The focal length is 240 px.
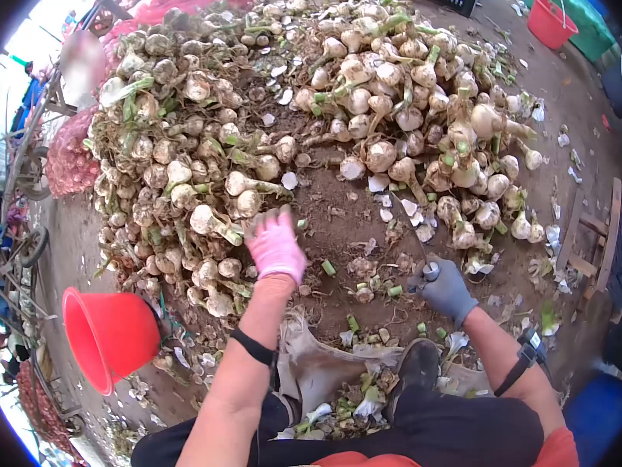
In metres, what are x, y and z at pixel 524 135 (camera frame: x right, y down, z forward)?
(0.340, -0.156, 0.241)

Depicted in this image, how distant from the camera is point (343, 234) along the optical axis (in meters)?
0.487

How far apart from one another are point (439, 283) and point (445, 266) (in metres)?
0.029

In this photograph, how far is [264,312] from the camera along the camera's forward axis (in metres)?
0.315

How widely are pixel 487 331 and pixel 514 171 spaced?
351 millimetres

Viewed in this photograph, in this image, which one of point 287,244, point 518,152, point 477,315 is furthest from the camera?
point 518,152

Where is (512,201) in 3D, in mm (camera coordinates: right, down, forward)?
(440, -68, 381)

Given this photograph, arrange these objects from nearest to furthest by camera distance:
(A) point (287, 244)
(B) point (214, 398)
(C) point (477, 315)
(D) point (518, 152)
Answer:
(B) point (214, 398)
(C) point (477, 315)
(A) point (287, 244)
(D) point (518, 152)

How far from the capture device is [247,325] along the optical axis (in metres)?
0.311

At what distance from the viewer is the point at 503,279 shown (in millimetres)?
413

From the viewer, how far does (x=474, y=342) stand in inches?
10.49

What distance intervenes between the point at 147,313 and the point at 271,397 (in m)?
0.400

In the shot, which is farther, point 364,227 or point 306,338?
point 364,227

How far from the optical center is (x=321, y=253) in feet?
1.623

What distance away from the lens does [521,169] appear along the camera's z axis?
1.349ft

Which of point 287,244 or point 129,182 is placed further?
point 129,182

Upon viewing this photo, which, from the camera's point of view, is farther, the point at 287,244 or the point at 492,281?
the point at 492,281

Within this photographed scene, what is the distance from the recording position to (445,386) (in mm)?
390

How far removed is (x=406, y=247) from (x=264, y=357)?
1.118 feet

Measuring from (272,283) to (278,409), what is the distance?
318 mm

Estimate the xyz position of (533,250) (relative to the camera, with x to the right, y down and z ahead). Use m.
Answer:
(0.549, 0.046, 0.396)

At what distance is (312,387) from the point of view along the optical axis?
17.63 inches

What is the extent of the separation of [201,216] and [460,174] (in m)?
0.495
